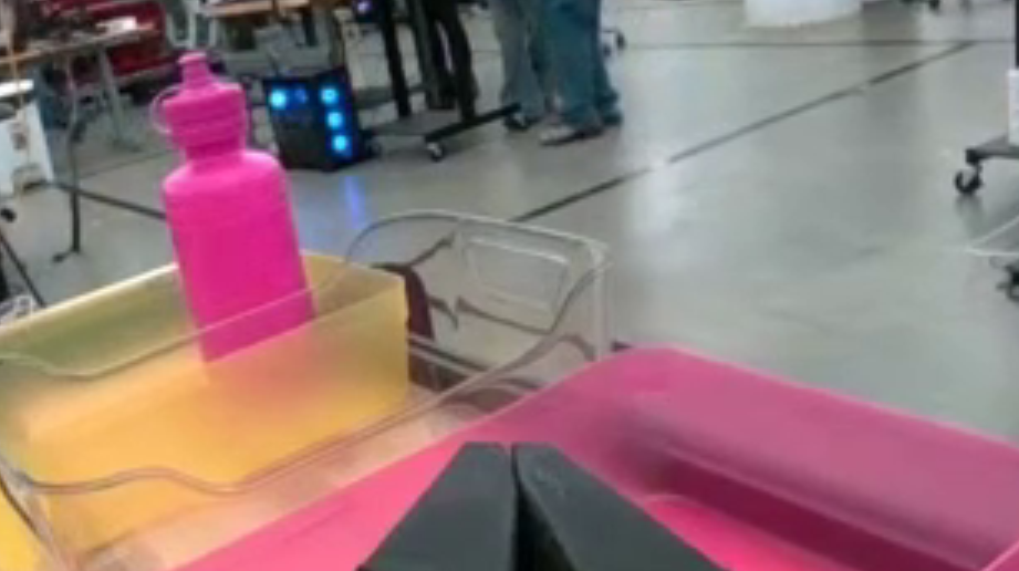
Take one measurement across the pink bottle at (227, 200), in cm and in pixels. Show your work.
Real size ≈ 7.0 cm
Endpoints: (166, 213), (286, 188)
Size in pixels = √((286 - 166)² + (213 - 188)²) = 123 px
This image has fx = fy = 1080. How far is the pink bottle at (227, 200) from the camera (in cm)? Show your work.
Distance from the camera = focal length × real size / size in pixels = 1080 × 7.0 / 123 = 61.5 cm
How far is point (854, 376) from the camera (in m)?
2.378
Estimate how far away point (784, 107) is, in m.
4.867
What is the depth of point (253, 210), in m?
0.615
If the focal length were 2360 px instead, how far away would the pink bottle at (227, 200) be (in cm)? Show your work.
Distance from the camera = focal length × real size / size in pixels = 2360 × 7.0 / 123 = 134.3 cm
